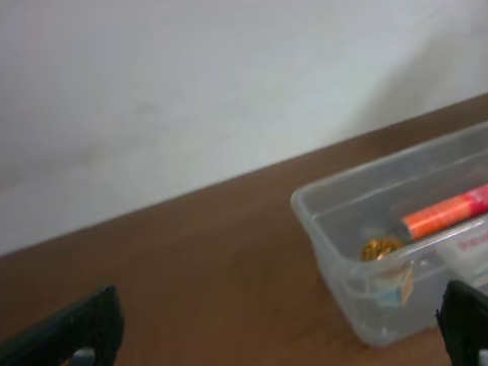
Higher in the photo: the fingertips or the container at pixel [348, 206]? the container at pixel [348, 206]
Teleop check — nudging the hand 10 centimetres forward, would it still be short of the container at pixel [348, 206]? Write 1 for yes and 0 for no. 1
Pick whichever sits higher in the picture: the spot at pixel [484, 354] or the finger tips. the finger tips
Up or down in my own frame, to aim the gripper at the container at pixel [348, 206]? down
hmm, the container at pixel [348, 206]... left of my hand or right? right
